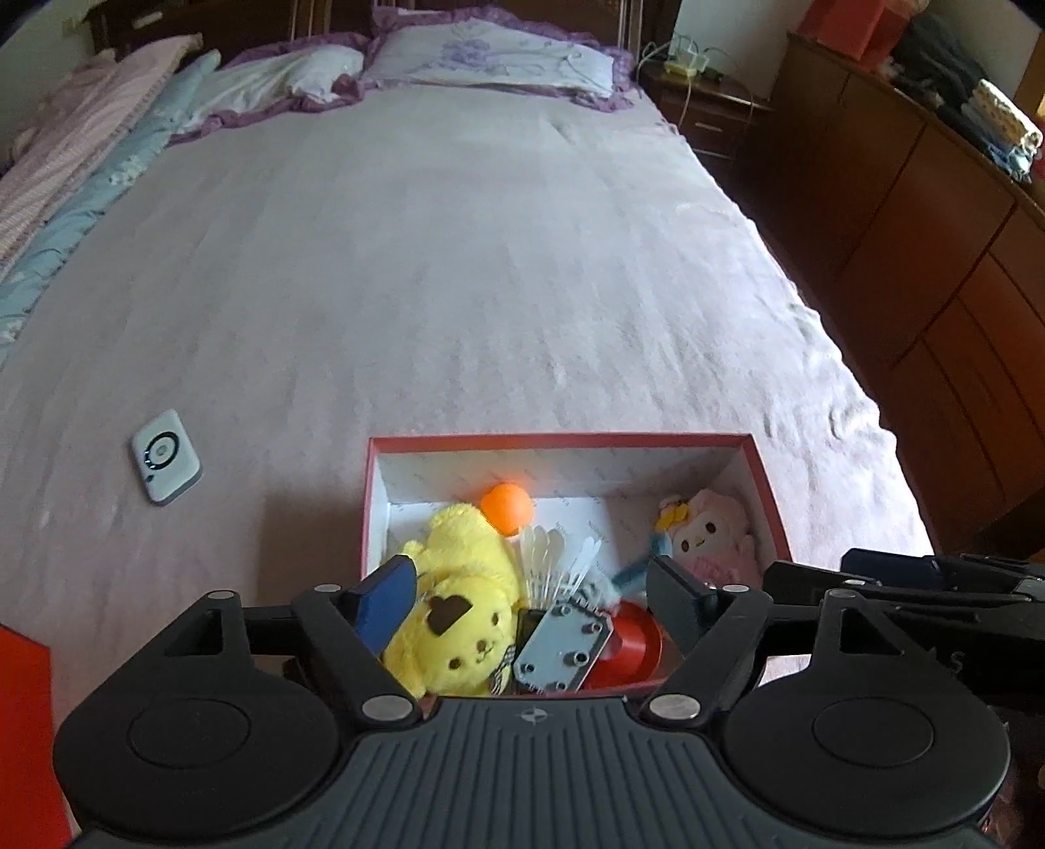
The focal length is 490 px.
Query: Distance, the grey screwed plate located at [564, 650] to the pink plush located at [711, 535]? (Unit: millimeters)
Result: Approx. 138 mm
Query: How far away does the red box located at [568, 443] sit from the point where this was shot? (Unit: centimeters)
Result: Approx. 33.6 cm
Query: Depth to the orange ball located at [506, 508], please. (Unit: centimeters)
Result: Approx. 35.8 cm
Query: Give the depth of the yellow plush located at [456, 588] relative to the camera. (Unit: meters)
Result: Approx. 0.274 m
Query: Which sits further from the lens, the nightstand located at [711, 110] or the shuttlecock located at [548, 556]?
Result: The nightstand
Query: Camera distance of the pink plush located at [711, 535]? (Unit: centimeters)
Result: Approx. 34.5 cm
